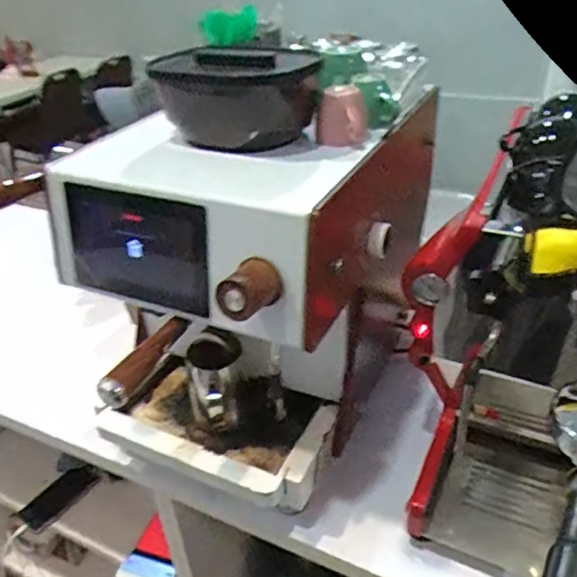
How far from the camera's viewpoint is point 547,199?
59.9cm

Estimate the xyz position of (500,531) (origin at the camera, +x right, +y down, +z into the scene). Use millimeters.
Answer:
(257, 294, 680)

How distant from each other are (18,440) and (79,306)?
1.324 feet

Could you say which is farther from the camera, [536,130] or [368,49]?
[368,49]

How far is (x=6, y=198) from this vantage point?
24.49 inches

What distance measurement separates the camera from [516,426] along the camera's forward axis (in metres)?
0.722

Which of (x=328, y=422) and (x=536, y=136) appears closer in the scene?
(x=536, y=136)

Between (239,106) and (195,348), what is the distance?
0.310m

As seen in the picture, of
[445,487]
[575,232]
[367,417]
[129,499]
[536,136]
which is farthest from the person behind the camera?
[129,499]

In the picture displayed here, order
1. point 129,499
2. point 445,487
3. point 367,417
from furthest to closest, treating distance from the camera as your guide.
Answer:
point 129,499
point 367,417
point 445,487

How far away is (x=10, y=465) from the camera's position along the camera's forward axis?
1.434 metres

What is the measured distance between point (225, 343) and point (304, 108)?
312 mm

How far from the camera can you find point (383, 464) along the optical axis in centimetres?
78.1

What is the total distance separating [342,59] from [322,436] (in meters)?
0.490

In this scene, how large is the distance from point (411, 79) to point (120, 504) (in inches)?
42.87

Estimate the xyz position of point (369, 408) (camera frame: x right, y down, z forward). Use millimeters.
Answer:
(120, 176, 828)

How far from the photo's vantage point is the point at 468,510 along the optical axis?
0.701 m

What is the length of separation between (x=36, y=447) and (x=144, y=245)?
100.9 centimetres

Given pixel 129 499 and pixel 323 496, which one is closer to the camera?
pixel 323 496

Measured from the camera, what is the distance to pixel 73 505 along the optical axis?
1251 millimetres

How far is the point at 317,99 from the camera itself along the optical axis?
0.669 metres

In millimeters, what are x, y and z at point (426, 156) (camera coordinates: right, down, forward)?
(214, -205, 869)

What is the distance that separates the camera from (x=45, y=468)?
1.433 meters
